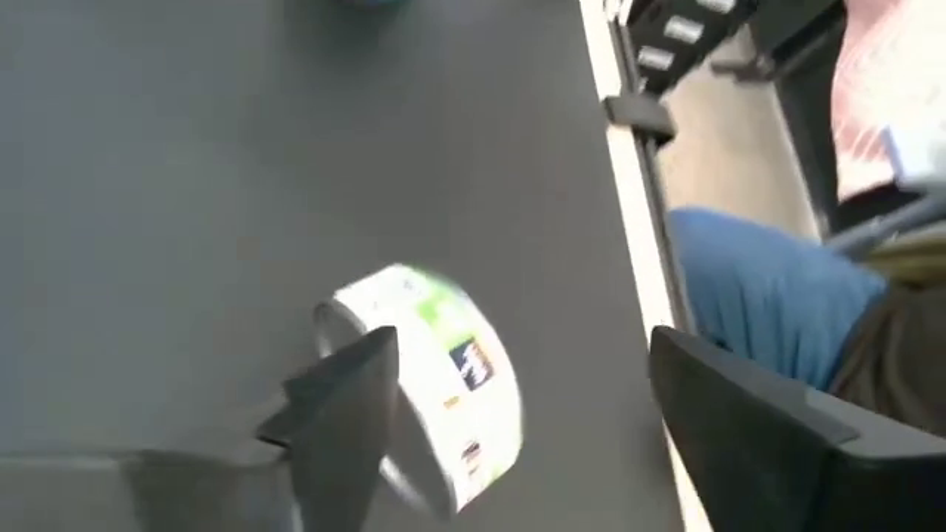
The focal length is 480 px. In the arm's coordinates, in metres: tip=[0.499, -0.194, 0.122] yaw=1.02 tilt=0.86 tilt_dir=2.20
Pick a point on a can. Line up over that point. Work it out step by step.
Can: at (429, 389)
Where the gripper would land: (468, 379)
Offset right in the image: about -0.012 m
Offset up in the image: about -0.004 m
Image right, in the arm's axes = (cos(yaw), sin(yaw)) = (cos(1.02), sin(1.02)) = (0.523, 0.852)
Image up, in the arm's axes = (-sin(yaw), cos(yaw)) = (-0.852, 0.523)
Move = offset right * image right + offset up * image up = -0.012 * (0.523, 0.852) + (-0.004) * (-0.852, 0.523) = (-0.003, -0.012) m
New position = tip + move = (0.499, -0.194) + (-0.003, -0.012) = (0.496, -0.206) m
Length of the move = sqrt((-0.003)^2 + (-0.012)^2) = 0.012 m
Lined up before moving (within 0.02 m)? 0.012 < 0.02, so yes
